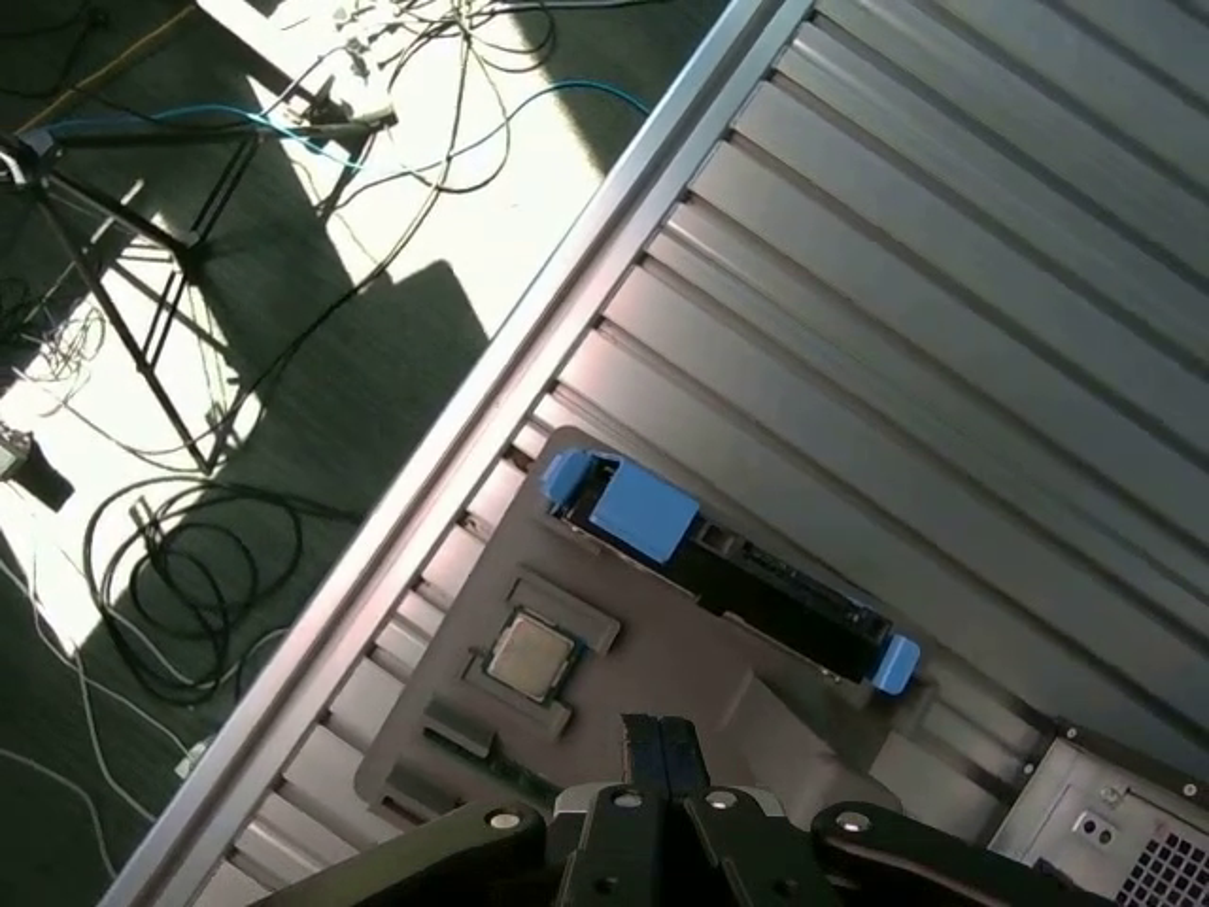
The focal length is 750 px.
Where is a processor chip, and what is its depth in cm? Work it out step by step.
Location: (531, 656)
Endpoints: (497, 638), (561, 675)
Size in pixels = √((561 − 497)² + (675 − 638)²) = 74 px
Actual size ≈ 3.5 cm
Depth = focal length × actual size ÷ size in pixels = 750 × 3.5 ÷ 74 = 35.5 cm
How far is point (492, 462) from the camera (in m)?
0.376
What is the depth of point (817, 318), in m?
0.382
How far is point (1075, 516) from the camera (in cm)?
38.0
